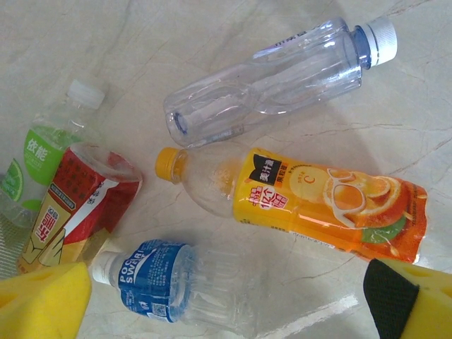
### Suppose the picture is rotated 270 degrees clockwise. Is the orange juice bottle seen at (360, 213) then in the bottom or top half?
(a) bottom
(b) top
b

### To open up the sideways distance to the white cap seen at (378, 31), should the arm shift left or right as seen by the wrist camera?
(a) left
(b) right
a

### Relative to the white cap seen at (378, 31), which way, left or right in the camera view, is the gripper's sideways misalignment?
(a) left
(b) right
a

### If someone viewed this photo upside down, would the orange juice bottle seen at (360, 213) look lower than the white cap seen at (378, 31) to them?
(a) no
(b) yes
a

